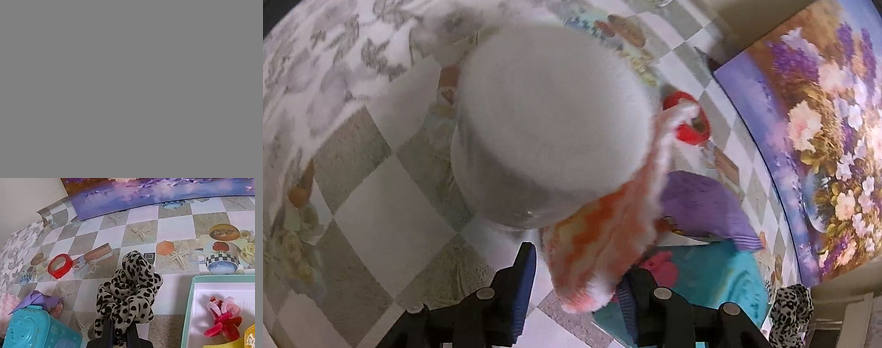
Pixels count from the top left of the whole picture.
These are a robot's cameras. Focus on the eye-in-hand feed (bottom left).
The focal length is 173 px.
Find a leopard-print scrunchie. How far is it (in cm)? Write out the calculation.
Position in the image: (128, 295)
Endpoints: (114, 345), (139, 252)
Apparent span = sqrt((139 - 114)^2 + (345 - 252)^2) = 96 px
Real span: about 7.7 cm
Depth = focal length * real span / apparent span = 173 * 7.7 / 96 = 13.9 cm
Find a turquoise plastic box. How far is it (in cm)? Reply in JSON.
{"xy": [38, 343], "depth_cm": 16.8}
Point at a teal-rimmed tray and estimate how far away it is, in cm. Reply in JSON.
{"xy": [240, 278], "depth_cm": 16.6}
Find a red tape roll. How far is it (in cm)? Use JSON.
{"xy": [59, 265], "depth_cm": 34.7}
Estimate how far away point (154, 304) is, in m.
0.23
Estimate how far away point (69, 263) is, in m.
0.34
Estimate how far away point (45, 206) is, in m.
0.54
